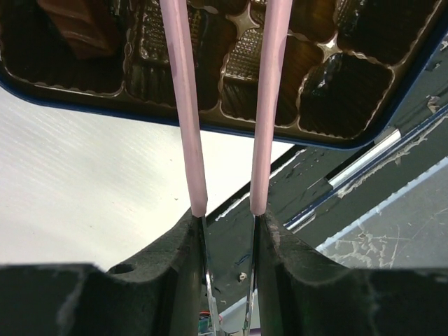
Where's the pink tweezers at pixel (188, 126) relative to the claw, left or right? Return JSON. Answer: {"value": "left"}
